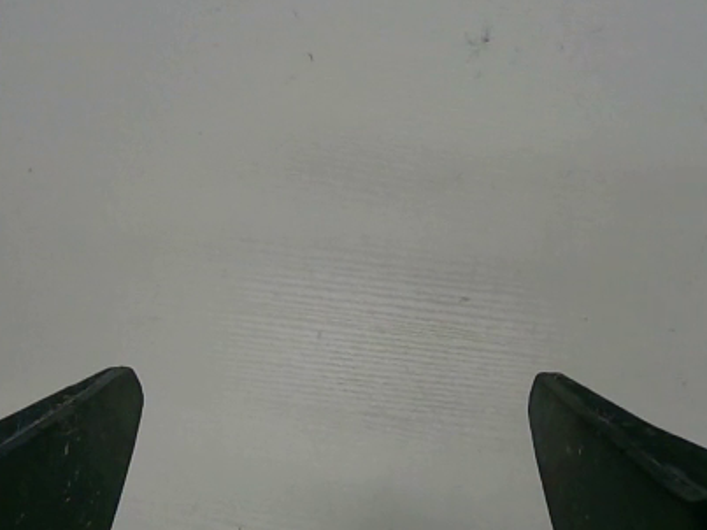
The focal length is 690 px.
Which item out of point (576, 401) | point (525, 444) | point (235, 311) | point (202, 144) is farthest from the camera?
point (202, 144)

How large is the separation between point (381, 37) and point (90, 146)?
0.169 m

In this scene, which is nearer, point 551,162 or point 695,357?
point 695,357

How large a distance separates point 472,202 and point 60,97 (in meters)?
0.234

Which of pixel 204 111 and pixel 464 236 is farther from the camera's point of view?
pixel 204 111

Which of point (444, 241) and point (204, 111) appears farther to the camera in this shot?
point (204, 111)

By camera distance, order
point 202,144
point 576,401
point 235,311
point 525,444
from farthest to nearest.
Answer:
point 202,144 → point 235,311 → point 525,444 → point 576,401

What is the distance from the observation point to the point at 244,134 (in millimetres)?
372

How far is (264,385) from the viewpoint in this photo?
337 mm

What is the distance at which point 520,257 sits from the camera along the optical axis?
34.5 centimetres

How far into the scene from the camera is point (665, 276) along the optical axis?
0.337 m

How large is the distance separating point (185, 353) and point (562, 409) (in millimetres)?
251

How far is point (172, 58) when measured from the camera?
0.387 metres

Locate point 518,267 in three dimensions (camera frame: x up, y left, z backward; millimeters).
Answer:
(-2, -83, -344)

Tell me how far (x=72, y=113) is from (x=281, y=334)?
0.565 ft

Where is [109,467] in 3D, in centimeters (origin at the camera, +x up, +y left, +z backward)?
(-3.9, 4.7, -13.1)

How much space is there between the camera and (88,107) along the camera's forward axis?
1.257 feet

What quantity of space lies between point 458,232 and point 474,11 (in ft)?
0.415

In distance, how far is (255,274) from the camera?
0.352m

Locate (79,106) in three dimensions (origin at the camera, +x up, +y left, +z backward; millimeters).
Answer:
(87, 151, -384)

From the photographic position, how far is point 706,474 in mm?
86

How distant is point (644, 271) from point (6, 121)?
13.80 inches

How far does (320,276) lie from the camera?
350 millimetres
